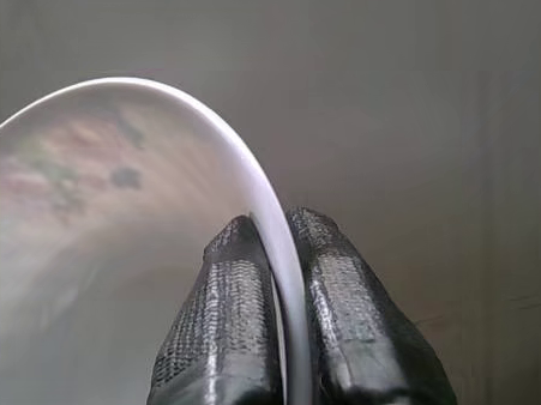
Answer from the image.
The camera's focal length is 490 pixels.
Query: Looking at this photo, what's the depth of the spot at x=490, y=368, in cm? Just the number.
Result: 37.6
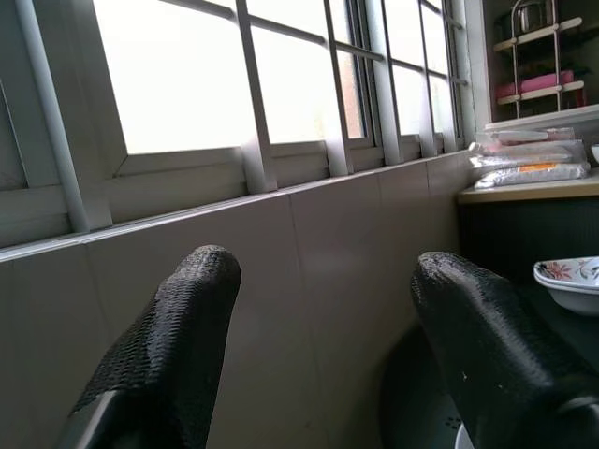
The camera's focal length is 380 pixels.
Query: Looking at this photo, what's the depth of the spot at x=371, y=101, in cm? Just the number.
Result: 76.0
